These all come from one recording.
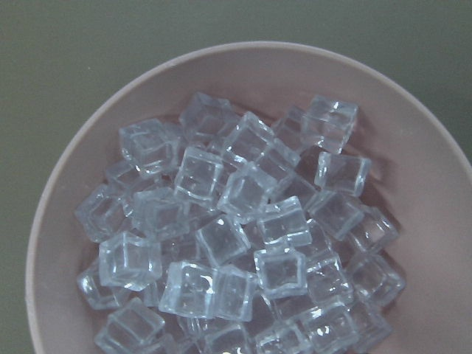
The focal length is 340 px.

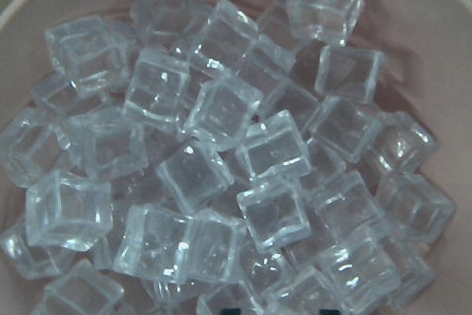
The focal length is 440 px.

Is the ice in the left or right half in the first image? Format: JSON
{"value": "left"}
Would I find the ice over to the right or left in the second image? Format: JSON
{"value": "left"}
